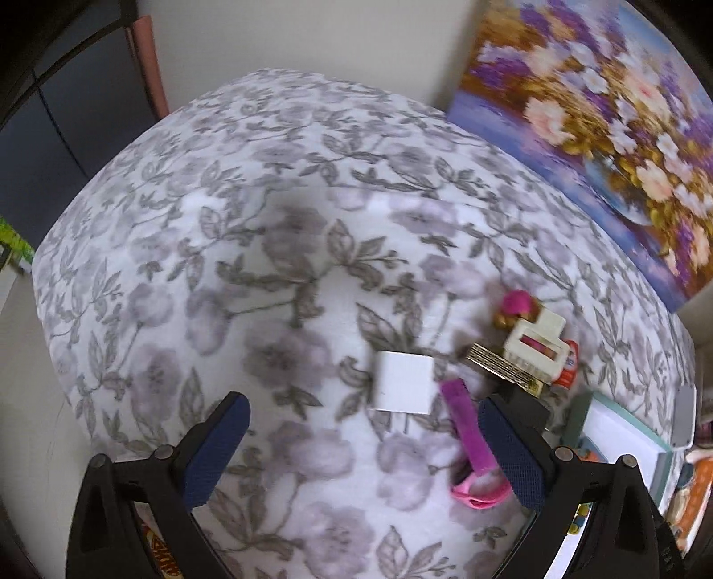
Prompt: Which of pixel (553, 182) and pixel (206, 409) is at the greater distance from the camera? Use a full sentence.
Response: Comparing pixel (553, 182) with pixel (206, 409), the object at greater depth is pixel (553, 182).

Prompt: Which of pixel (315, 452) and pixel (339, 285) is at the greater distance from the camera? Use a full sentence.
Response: Comparing pixel (315, 452) with pixel (339, 285), the object at greater depth is pixel (339, 285).

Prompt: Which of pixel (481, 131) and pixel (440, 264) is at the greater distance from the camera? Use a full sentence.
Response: Comparing pixel (481, 131) with pixel (440, 264), the object at greater depth is pixel (481, 131).

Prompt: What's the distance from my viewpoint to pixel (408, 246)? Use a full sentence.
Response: Relative to the camera, pixel (408, 246) sits at a depth of 0.255 meters.

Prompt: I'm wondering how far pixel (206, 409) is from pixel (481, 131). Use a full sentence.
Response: Pixel (481, 131) and pixel (206, 409) sit about 0.519 meters from each other.

